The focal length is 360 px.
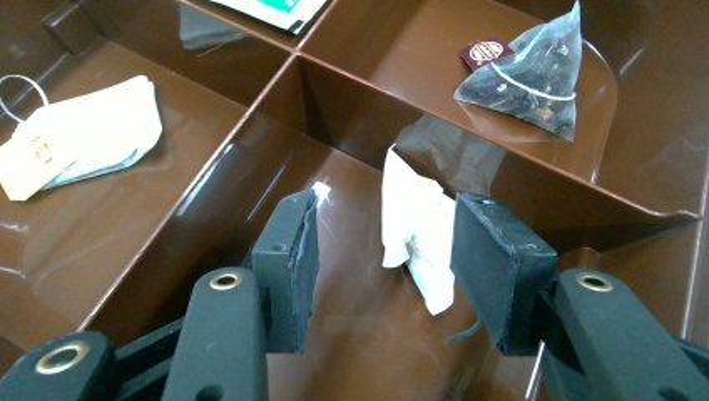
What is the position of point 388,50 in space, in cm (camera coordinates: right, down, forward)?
(1.7, -7.4, 17.9)

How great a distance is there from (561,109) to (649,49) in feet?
0.165

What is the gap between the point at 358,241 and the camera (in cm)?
14.4

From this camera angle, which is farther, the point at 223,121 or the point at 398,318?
the point at 223,121

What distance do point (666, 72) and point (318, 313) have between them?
16.7cm

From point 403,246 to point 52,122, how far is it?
0.499ft

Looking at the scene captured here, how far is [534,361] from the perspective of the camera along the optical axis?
0.129 m

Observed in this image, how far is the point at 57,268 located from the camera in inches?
5.35

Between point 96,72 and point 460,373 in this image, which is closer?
point 460,373

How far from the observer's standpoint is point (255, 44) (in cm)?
12.4

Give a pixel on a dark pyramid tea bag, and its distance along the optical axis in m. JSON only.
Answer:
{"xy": [527, 79], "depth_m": 0.152}

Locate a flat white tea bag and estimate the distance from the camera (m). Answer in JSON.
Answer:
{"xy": [82, 139], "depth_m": 0.147}

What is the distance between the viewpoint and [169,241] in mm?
100

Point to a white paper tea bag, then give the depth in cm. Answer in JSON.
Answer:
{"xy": [413, 226], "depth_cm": 12.6}

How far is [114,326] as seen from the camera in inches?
3.74

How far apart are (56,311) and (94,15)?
0.129 metres

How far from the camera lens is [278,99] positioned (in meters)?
0.120

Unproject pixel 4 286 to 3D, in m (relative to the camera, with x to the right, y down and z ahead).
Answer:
(-0.129, 0.032, 0.133)

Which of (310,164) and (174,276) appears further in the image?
(310,164)

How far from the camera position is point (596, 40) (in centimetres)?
18.1
